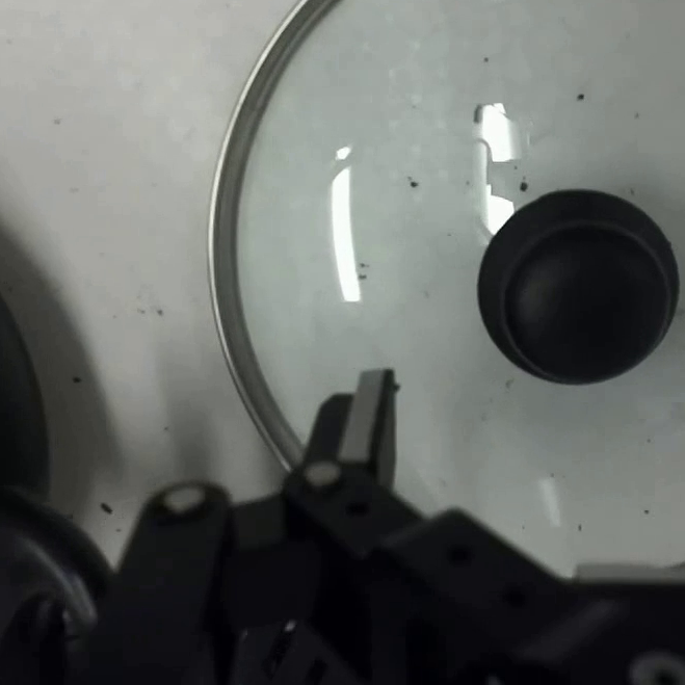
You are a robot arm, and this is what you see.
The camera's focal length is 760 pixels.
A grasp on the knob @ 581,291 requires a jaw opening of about 5.8 centimetres.
